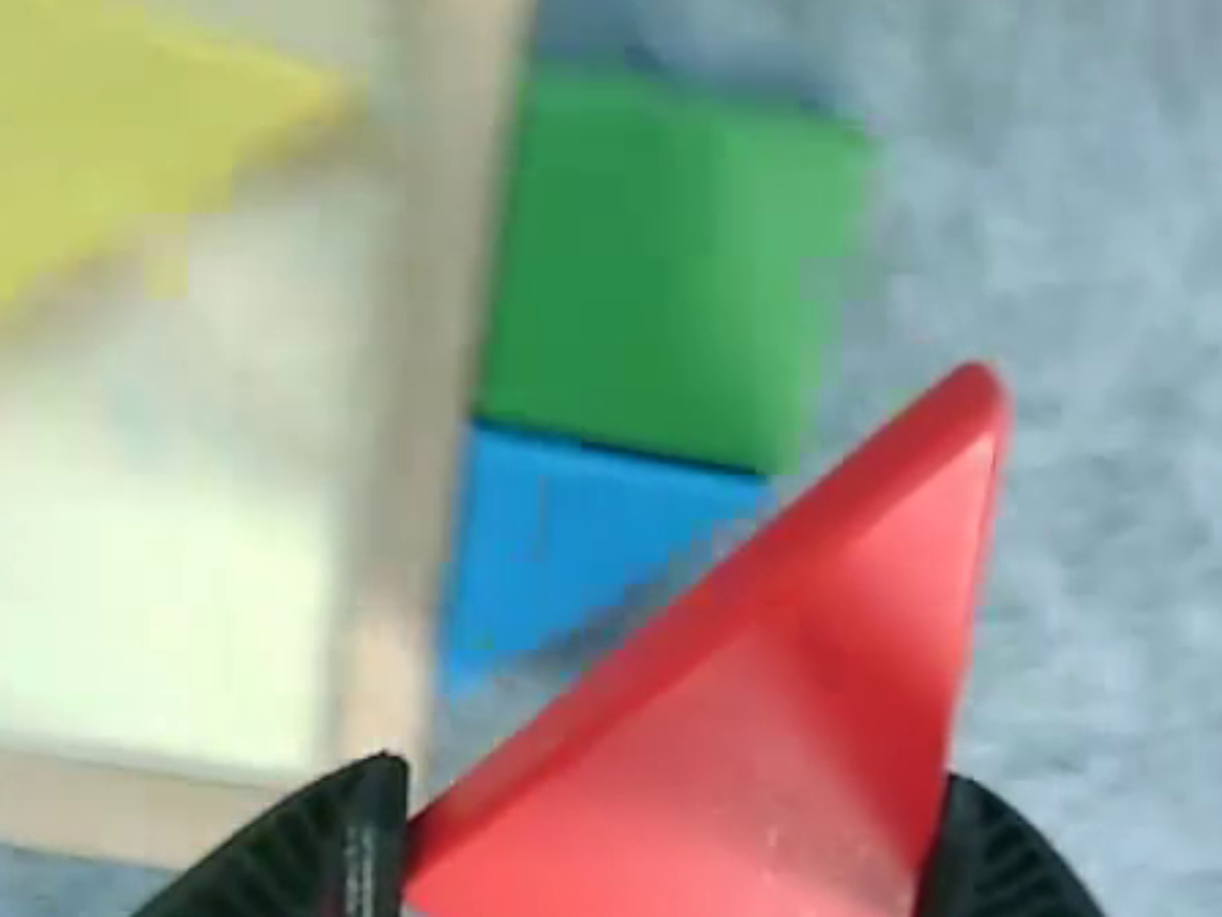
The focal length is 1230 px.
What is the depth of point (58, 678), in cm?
15.5
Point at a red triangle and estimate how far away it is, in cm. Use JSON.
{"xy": [691, 850], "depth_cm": 11.1}
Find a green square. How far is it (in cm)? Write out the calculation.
Position in the image: (677, 233)
Edge pixels: (634, 449), (704, 96)
Apparent span = √((704 − 634)² + (449 − 96)²) = 360 px
Real span ≈ 3.6 cm
Depth = focal length × real span / apparent span = 1230 × 3.6 / 360 = 12.3 cm
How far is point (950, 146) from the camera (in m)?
0.13
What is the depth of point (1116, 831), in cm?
16.5
